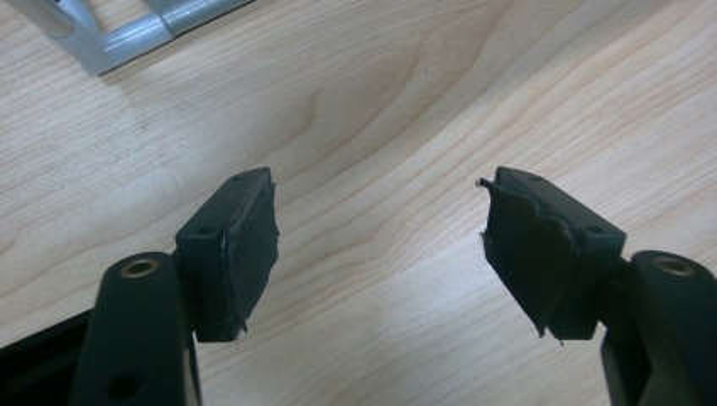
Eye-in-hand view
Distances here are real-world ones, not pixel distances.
The straight-line distance between point (372, 300) and point (171, 129) is 4.4 inches.
In camera coordinates, point (372, 300) has a depth of 6.1 inches.
The camera is separated from point (487, 105) by 6.5 inches.
Seen from the camera, point (134, 232) lies at a depth of 5.9 inches.
In camera coordinates, point (487, 44) has a depth of 6.6 inches.
The distance from the camera to point (513, 307) is 6.3 inches.
